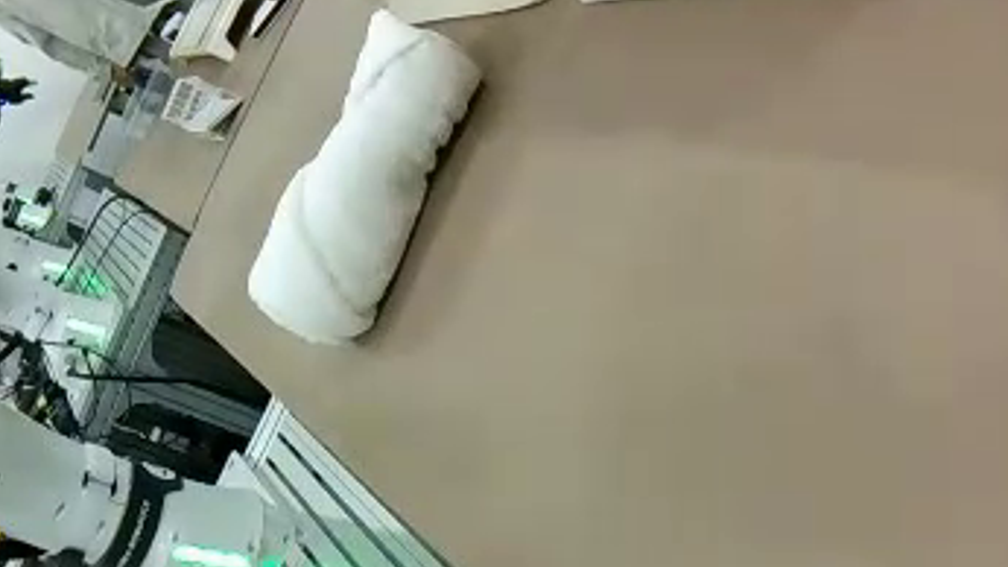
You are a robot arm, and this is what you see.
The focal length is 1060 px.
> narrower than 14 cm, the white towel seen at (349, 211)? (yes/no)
Yes.
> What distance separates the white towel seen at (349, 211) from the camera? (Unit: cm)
Somewhere near 63.9 cm.
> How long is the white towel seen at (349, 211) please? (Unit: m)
0.207 m end to end.
